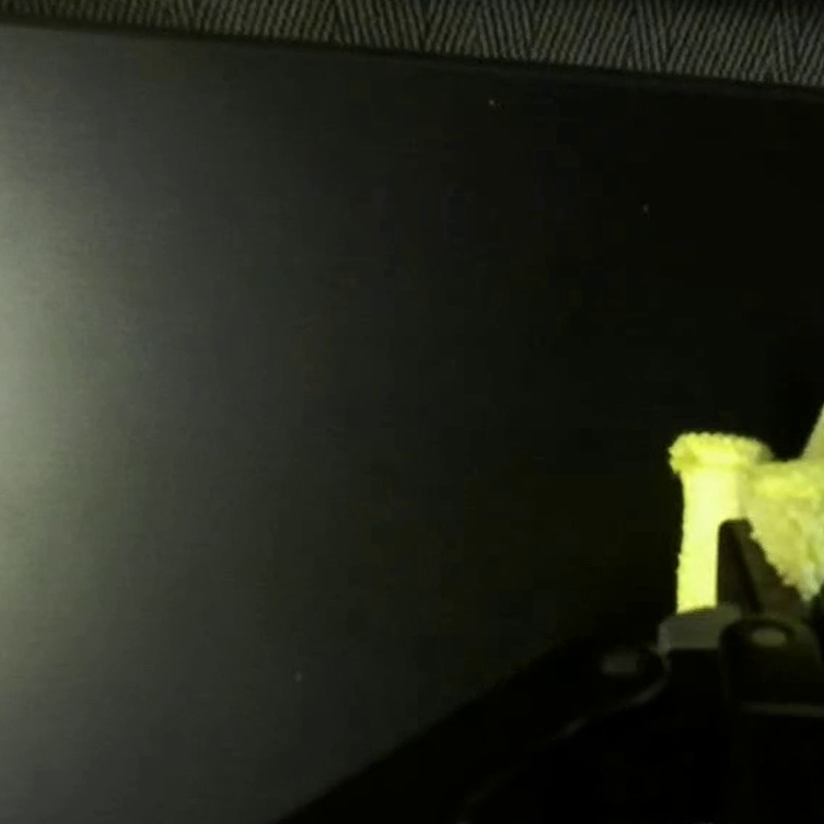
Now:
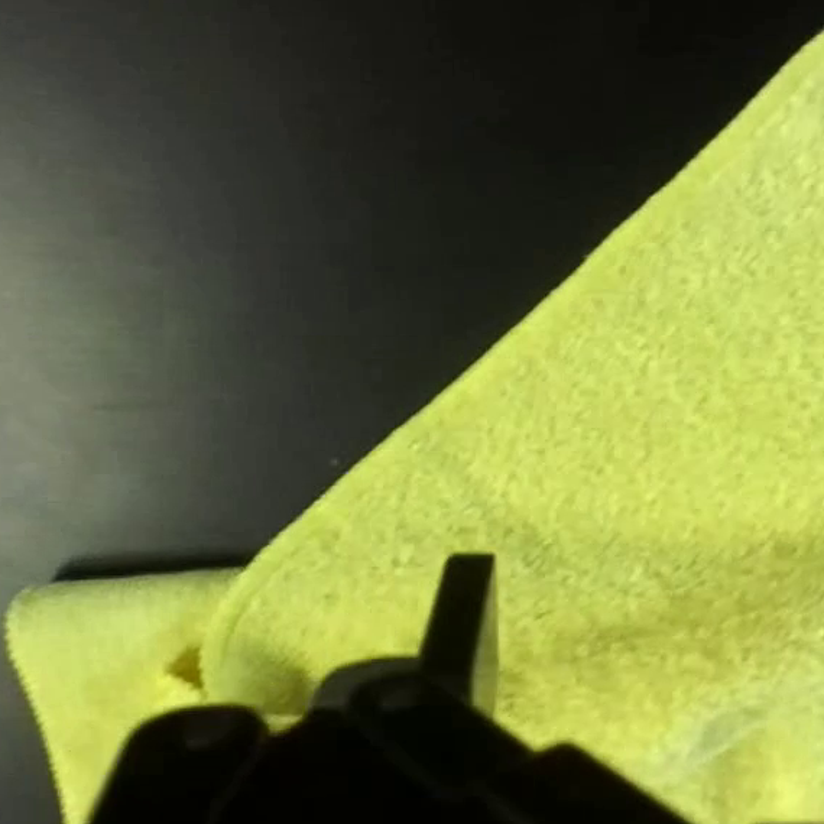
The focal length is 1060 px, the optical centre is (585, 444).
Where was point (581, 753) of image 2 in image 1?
on the gripper
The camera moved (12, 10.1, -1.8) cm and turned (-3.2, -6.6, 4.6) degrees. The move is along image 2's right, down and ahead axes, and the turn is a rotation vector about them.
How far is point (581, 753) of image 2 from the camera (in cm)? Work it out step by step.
In image 1: it moves with the camera, so can't triangulate
Depth ≈ 9.5 cm
